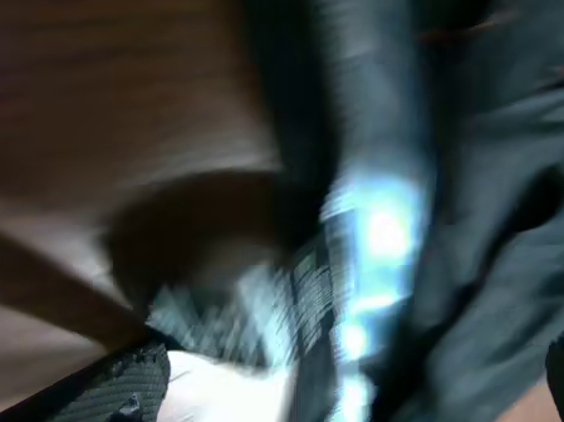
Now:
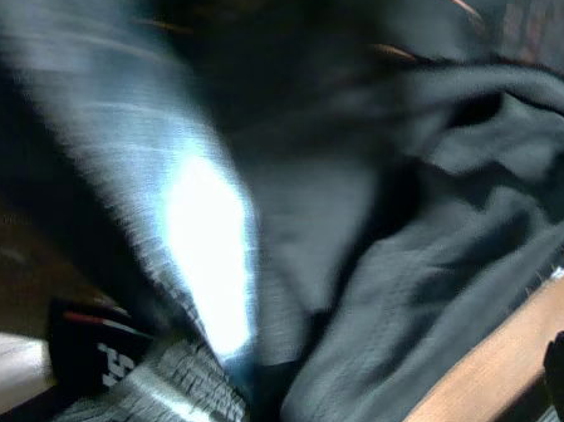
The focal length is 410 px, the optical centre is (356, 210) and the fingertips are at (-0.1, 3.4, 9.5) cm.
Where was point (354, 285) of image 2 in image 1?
[498, 267]
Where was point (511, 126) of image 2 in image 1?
out of view
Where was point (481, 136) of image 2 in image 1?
out of view
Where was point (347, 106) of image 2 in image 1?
[522, 113]
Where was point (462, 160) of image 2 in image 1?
out of view
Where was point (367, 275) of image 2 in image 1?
[509, 260]
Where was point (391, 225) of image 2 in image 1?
[535, 219]
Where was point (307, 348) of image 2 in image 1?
[451, 316]
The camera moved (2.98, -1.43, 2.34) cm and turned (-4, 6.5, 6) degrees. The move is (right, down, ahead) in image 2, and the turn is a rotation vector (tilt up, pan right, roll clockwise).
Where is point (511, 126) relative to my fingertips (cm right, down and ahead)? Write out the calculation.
Same point in image 1: out of view, so can't triangulate
Estimated depth ≈ 13.3 cm
Right of the camera = (x - centre x) × depth / focal length = (511 - 356) × 13.3 / 410 = 5.0 cm
Down from the camera = (y - centre y) × depth / focal length = (126 - 210) × 13.3 / 410 = -2.7 cm
Offset = (right, down, depth) - fingertips = (5.0, -2.7, 13.3) - (-0.1, 3.4, 9.5) = (5.1, -6.1, 3.8) cm
Between the fingers? no
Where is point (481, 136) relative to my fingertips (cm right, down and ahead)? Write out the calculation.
Same point in image 1: out of view, so can't triangulate
Estimated depth ≈ 12.7 cm
Right of the camera = (x - centre x) × depth / focal length = (481 - 356) × 12.7 / 410 = 3.9 cm
Down from the camera = (y - centre y) × depth / focal length = (136 - 210) × 12.7 / 410 = -2.3 cm
Offset = (right, down, depth) - fingertips = (3.9, -2.3, 12.7) - (-0.1, 3.4, 9.5) = (4.0, -5.7, 3.2) cm
Between the fingers? no
